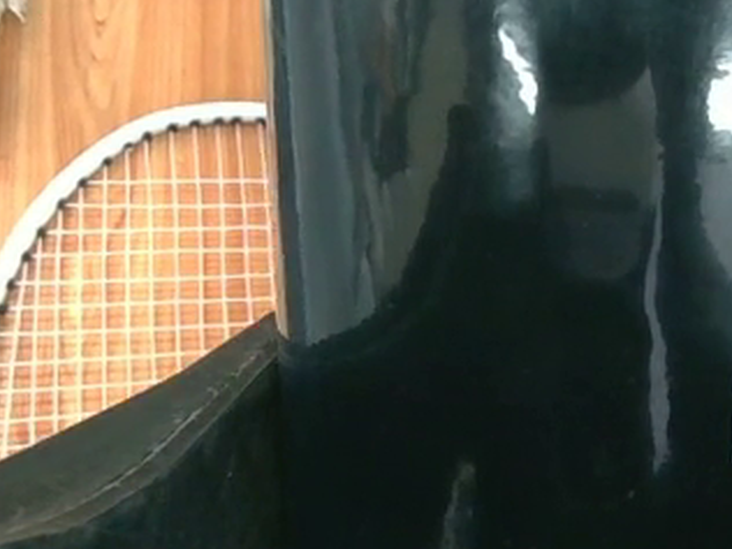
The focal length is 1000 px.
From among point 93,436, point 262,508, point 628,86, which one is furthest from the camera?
point 262,508

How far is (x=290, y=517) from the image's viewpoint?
119 mm

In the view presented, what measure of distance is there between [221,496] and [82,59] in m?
0.308

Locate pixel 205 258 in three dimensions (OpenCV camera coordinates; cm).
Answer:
(-5.5, -0.6, 37.6)

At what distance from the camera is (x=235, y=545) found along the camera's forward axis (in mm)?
117

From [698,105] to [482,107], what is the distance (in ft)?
0.059

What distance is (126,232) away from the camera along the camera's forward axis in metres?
0.372

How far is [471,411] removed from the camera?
0.299 feet

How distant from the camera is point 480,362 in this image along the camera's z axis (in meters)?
0.089

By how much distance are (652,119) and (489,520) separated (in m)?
0.040

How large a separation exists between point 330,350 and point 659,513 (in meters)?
0.035

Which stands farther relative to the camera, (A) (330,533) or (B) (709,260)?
(A) (330,533)

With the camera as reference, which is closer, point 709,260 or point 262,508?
point 709,260

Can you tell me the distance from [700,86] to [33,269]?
312 mm

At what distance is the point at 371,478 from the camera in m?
0.100

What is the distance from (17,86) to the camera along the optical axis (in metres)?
0.380

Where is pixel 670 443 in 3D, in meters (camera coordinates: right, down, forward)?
(0.028, 0.016, 0.089)

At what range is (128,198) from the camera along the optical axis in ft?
1.229

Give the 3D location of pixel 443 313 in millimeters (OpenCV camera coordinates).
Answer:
(7, 3, 89)

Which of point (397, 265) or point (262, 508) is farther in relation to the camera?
point (262, 508)

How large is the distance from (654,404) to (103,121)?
0.326m

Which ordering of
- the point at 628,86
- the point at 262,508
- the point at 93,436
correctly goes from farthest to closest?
the point at 262,508 → the point at 93,436 → the point at 628,86

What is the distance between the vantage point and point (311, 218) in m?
0.096
